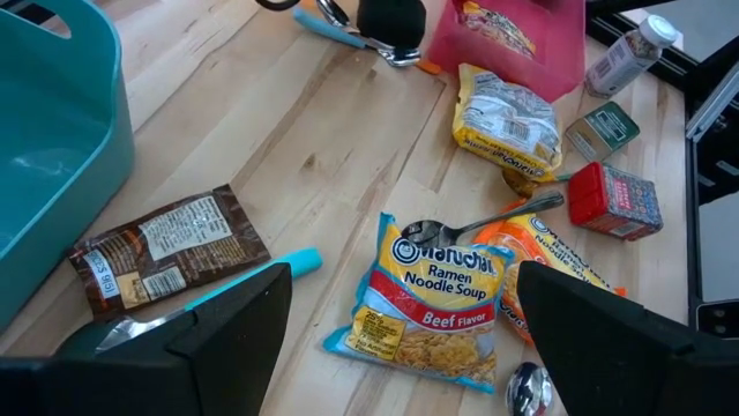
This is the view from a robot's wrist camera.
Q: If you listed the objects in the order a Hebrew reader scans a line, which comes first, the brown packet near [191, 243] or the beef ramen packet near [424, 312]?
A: the beef ramen packet
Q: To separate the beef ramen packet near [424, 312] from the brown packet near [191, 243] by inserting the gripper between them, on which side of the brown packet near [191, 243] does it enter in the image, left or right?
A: right
